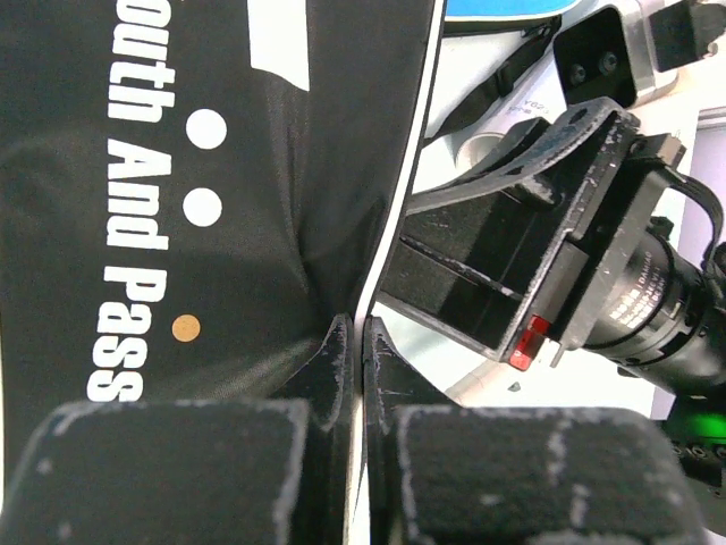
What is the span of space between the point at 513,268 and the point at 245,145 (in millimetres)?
111

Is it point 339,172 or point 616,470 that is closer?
point 616,470

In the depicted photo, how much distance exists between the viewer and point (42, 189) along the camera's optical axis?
15.2cm

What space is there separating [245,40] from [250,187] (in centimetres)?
5.9

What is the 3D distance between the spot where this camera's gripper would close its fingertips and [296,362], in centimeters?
3.1

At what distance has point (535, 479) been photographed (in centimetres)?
3.1

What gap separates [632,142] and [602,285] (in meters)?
0.052

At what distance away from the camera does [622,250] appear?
15.4 cm

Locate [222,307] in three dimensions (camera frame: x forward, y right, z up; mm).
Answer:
(161, -53, -11)

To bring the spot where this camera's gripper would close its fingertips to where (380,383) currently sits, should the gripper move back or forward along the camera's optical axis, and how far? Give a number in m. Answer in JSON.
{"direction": "back", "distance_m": 0.058}

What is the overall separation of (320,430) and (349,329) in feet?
0.294

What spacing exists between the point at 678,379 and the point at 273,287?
0.602ft

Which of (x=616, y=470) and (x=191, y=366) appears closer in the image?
(x=616, y=470)

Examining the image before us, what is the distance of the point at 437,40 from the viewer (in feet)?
0.530

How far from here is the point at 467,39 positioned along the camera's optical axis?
332 millimetres

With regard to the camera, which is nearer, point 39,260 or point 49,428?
point 49,428

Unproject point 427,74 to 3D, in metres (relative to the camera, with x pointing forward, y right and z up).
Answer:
(0.158, 0.022, 0.072)

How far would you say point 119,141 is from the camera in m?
0.157

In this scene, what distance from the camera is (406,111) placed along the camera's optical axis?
0.514 feet

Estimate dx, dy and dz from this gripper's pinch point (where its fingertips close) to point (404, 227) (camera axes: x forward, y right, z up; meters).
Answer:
(0.010, 0.015, 0.035)

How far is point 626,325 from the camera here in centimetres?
17.6

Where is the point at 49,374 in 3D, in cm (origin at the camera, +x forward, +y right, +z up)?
(15.3, -11.1, -3.4)

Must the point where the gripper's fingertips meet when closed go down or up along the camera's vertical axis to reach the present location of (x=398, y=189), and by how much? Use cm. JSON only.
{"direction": "up", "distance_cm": 4.6}

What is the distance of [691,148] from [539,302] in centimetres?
81.7

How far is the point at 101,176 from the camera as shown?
15.5 cm
